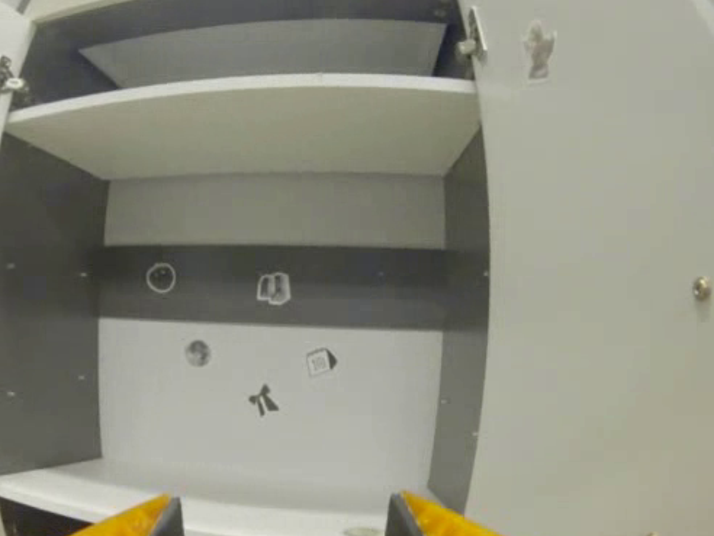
> Range to the spot at (469, 201), in inches? Reply in plain English.
The spot at (469, 201) appears at a camera distance of 19.5 inches.
> Range to the spot at (359, 233), in inches? Reply in plain English.
The spot at (359, 233) appears at a camera distance of 25.2 inches.
> Range to the spot at (412, 262), in inches? Reply in plain English.
The spot at (412, 262) appears at a camera distance of 25.0 inches.
> Range to the spot at (456, 112), in inches? Reply in plain English.
The spot at (456, 112) appears at a camera distance of 16.6 inches.
> Range to the spot at (73, 86), in inches? Reply in plain English.
The spot at (73, 86) appears at a camera distance of 19.4 inches.
> Range to the spot at (215, 60), in inches? Reply in plain English.
The spot at (215, 60) appears at a camera distance of 22.5 inches.
